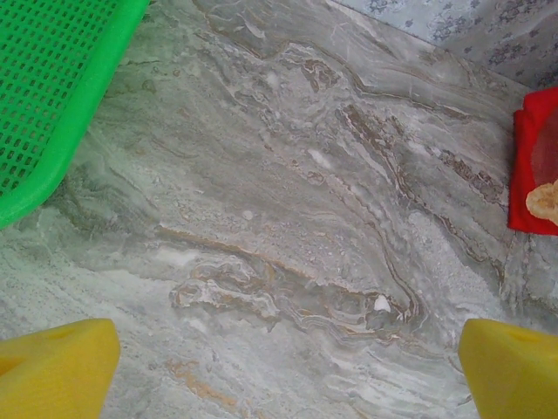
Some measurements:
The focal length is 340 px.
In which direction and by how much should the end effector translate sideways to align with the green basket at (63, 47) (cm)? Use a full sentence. The arm's lateral step to align the jaws with the green basket at (63, 47) is 21.9 cm to the left.
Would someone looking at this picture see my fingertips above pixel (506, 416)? Yes.
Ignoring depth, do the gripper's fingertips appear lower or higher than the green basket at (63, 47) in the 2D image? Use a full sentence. The gripper's fingertips are lower in the 2D image.
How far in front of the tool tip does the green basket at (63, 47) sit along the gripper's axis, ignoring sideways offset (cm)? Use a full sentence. Counting only the direction the gripper points, the green basket at (63, 47) is ahead of the jaw tips by 29.3 cm.
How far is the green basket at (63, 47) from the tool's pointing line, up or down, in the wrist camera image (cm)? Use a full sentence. In the wrist view, the vertical jog that puts the tool tip in line with the green basket at (63, 47) is 7.2 cm up.
